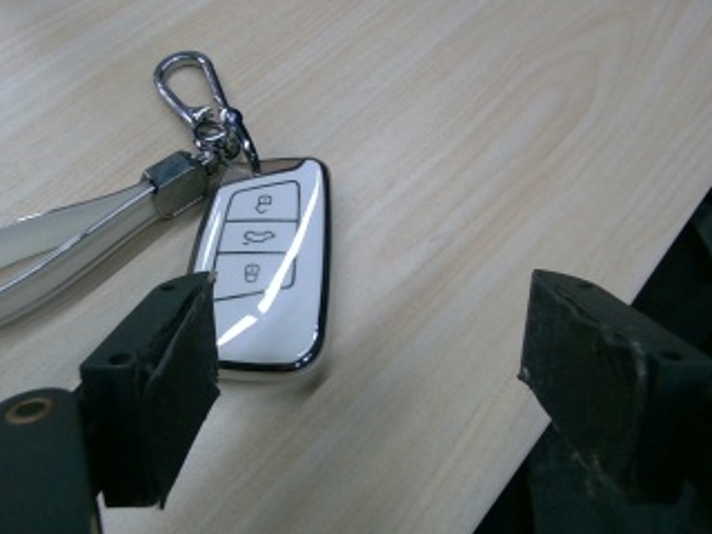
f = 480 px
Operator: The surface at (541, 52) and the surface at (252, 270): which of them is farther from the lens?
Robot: I'd go with the surface at (541, 52).
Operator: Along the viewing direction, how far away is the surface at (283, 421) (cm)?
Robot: About 12.9 cm.
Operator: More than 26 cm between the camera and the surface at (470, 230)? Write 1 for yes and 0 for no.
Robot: 0
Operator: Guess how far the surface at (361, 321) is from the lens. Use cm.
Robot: Around 14.2 cm.
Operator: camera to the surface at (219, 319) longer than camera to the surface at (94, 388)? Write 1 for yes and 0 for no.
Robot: 1
